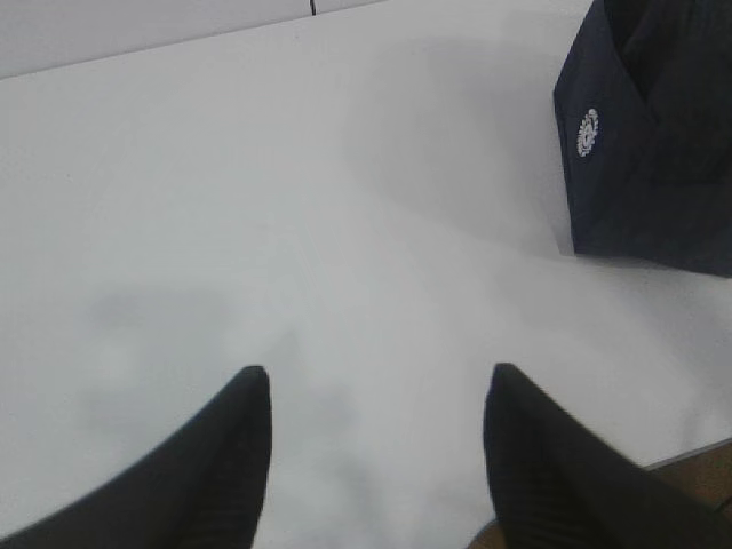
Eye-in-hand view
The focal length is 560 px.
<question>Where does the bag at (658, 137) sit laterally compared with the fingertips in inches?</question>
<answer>Maybe 6.8 inches right.</answer>
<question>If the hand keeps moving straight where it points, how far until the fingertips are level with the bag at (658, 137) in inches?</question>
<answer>9.6 inches more.</answer>
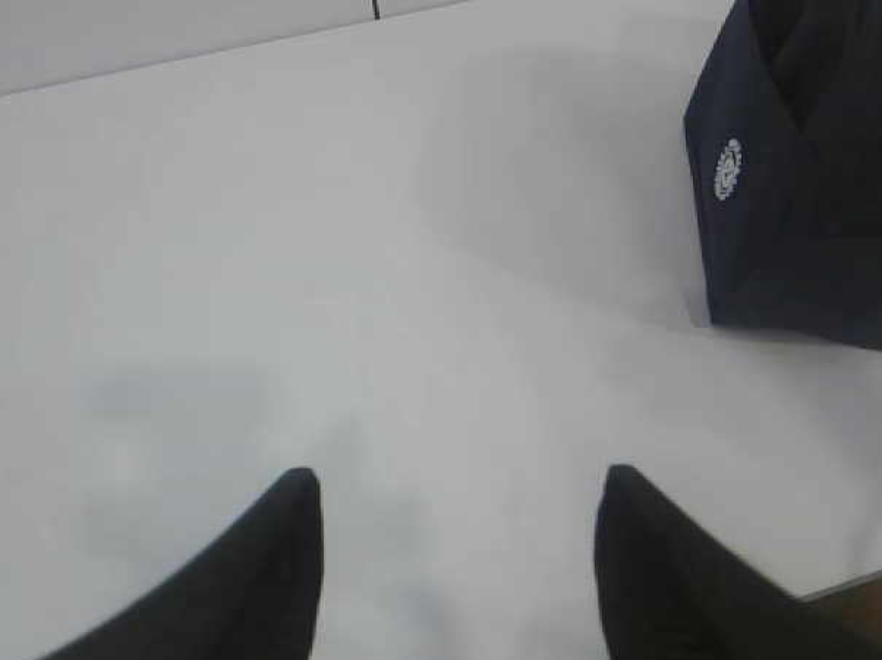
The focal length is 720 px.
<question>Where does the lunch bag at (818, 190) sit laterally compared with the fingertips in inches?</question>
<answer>Maybe 6.9 inches right.</answer>
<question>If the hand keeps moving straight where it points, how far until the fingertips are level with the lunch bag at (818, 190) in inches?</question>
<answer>9.7 inches more.</answer>
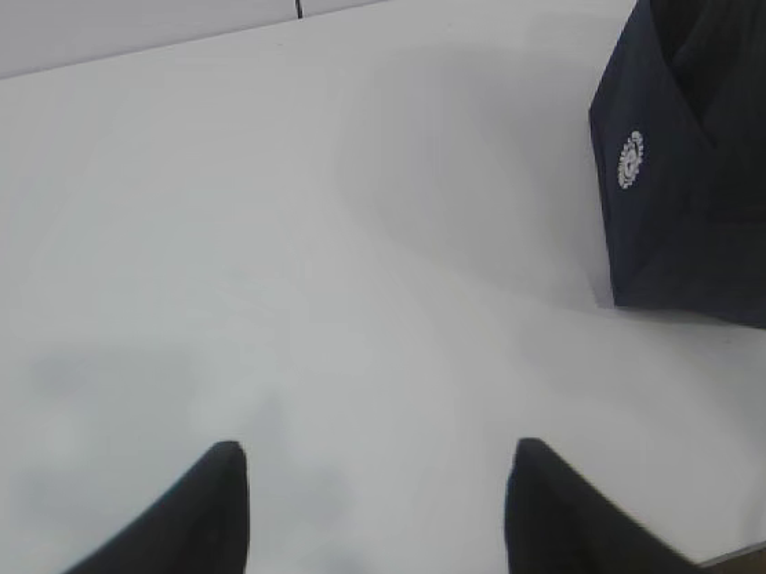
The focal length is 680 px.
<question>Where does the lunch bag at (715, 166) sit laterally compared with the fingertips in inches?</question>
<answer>Maybe 6.8 inches right.</answer>
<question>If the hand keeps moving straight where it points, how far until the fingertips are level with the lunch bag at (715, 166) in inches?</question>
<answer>9.6 inches more.</answer>
